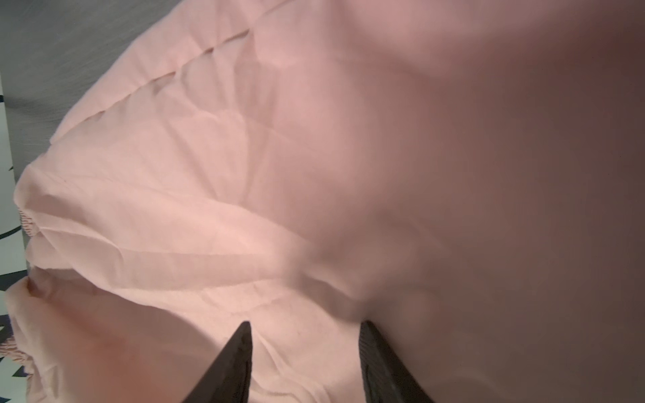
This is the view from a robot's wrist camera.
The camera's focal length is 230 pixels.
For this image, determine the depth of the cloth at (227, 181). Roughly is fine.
The cloth at (227, 181) sits about 10 centimeters away.

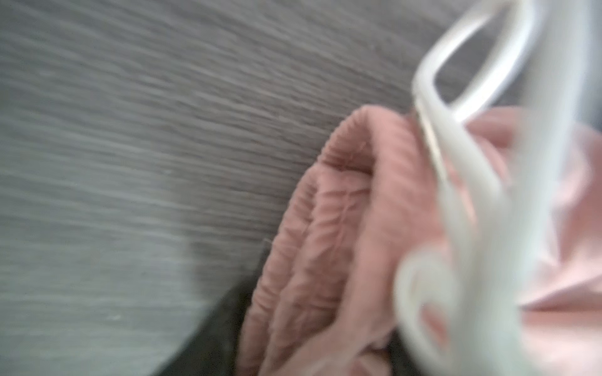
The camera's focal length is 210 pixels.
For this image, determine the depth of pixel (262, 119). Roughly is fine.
Pixel (262, 119) sits about 7 centimeters away.

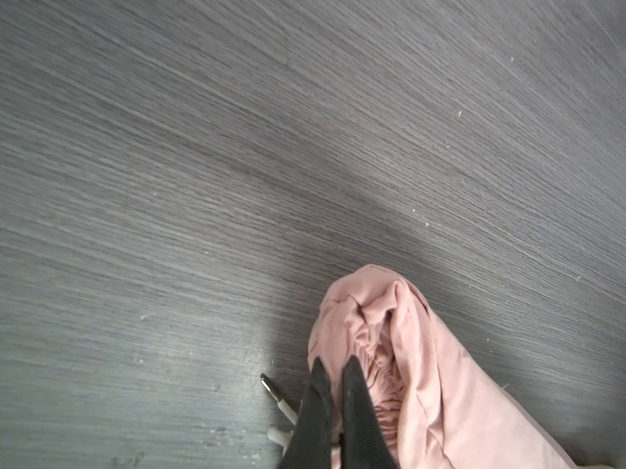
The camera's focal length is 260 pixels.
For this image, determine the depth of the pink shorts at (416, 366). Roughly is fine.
The pink shorts at (416, 366) sits about 13 centimeters away.

